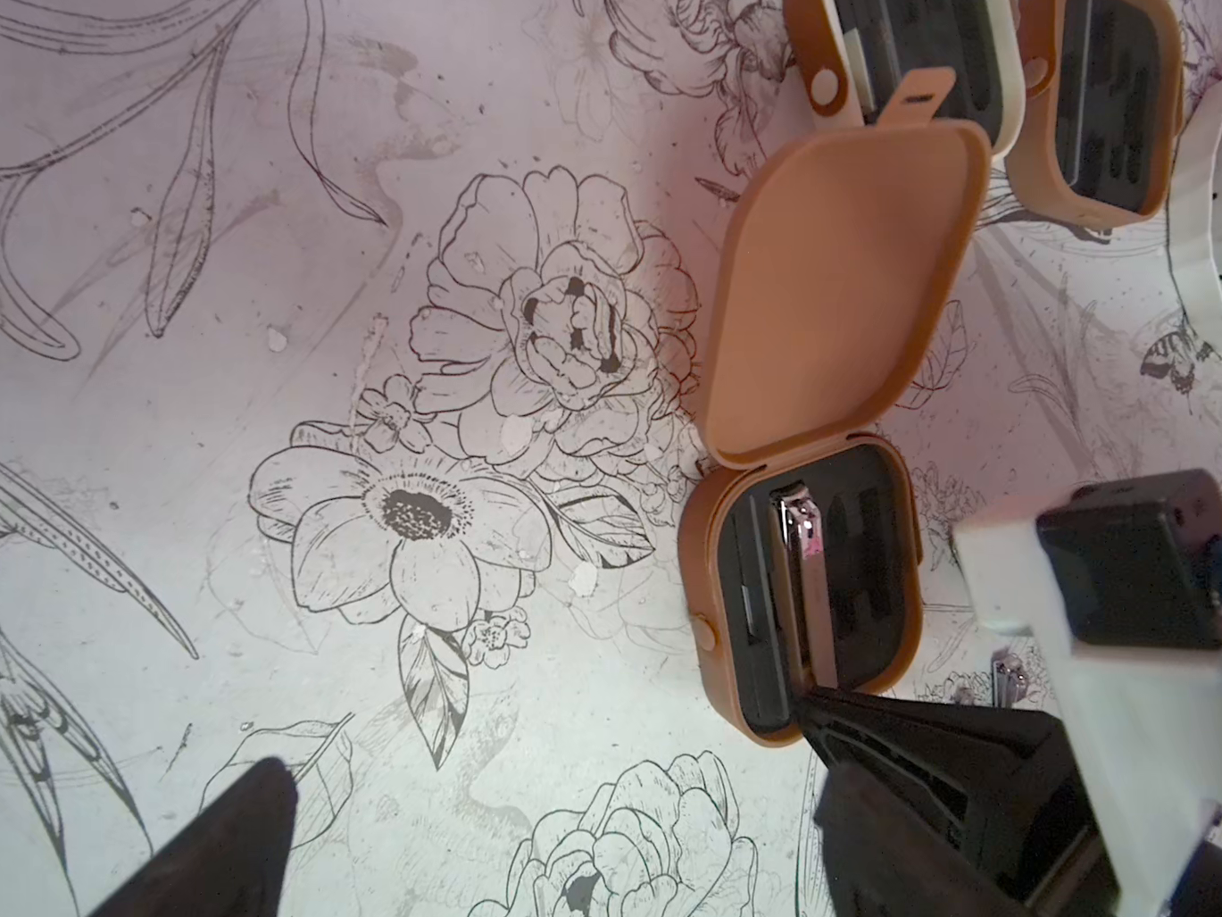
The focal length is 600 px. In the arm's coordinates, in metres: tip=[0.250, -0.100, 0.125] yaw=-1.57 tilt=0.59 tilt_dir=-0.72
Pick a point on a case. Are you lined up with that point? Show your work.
Case: pixel (855, 219)
Where the gripper would land: (420, 605)
Error right in the image ≈ 0.131 m
Error up in the image ≈ 0.120 m
Image right, in the arm's axes = (cos(yaw), sin(yaw)) = (cos(-1.57), sin(-1.57)) = (0.001, -1.000)
Image up, in the arm's axes = (-sin(yaw), cos(yaw)) = (1.000, 0.001)
Move = error right × image right + error up × image up = 0.131 × (0.001, -1.000) + 0.120 × (1.000, 0.001) = (0.120, -0.131) m
New position = tip + move = (0.250, -0.100) + (0.120, -0.131) = (0.370, -0.231) m
Distance to move = √(0.120² + (-0.131)²) = 0.178 m
Lined up (within 0.02 m)? 0.178 ≥ 0.02, so no
